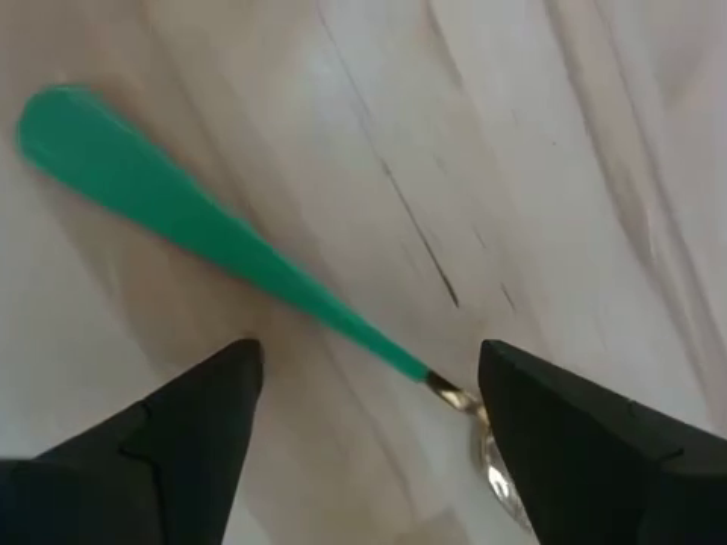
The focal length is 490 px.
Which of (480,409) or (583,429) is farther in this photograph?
(480,409)

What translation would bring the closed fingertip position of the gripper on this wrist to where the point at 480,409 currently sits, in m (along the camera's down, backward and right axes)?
(0.012, -0.005, 0.025)

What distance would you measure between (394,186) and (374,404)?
4.7 centimetres

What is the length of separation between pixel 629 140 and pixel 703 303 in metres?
0.04

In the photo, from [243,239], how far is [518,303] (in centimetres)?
6.2

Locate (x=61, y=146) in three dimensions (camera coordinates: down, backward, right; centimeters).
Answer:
(-2.2, -8.2, -5.3)

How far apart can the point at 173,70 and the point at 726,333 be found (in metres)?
0.14

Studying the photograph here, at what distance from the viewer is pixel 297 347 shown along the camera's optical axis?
0.334 feet

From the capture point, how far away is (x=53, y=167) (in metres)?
0.08

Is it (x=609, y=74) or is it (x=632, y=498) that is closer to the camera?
(x=632, y=498)

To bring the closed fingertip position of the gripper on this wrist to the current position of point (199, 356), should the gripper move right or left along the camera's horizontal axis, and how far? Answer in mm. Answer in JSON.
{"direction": "left", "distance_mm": 35}

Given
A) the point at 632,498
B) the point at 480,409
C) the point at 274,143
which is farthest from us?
the point at 480,409

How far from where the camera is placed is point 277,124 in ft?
0.30

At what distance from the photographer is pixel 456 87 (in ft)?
0.32

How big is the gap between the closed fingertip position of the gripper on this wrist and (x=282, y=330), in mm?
22

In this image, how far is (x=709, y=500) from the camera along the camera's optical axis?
0.175 feet

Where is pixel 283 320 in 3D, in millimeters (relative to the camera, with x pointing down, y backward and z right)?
(10, -100, -17)

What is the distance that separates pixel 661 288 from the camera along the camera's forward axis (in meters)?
0.12

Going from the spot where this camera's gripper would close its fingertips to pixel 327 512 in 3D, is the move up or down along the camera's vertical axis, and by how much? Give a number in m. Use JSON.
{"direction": "down", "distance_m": 0.036}

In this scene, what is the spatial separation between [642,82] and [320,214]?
7.4 centimetres

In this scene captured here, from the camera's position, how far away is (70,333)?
0.09 m

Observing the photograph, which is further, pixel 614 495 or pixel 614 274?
pixel 614 274

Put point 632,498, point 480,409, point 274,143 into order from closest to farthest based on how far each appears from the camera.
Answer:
1. point 632,498
2. point 274,143
3. point 480,409

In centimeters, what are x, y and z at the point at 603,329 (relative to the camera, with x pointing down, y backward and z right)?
(1.3, -11.8, 5.5)

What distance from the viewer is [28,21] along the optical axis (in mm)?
79

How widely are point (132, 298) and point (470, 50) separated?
8.2 cm

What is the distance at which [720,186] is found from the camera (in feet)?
0.39
